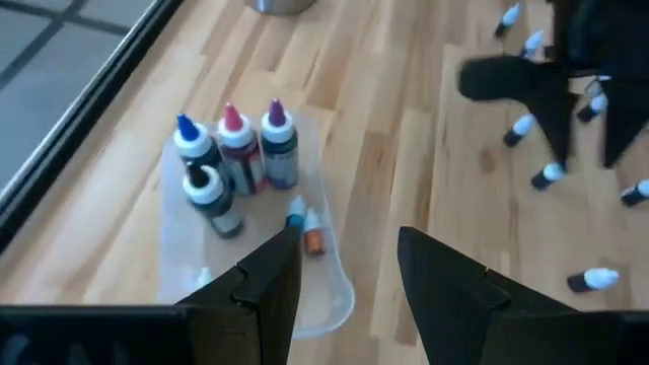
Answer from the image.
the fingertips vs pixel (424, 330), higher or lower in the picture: higher
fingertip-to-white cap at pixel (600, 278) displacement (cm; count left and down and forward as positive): (-24.7, +13.0, +16.2)
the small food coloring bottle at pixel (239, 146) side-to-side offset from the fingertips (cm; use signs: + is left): +8.8
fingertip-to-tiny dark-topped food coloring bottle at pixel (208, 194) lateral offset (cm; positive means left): +10.4
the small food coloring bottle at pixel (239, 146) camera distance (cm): 29.1
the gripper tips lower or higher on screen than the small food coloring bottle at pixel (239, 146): lower
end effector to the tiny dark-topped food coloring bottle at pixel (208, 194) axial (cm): 14.5
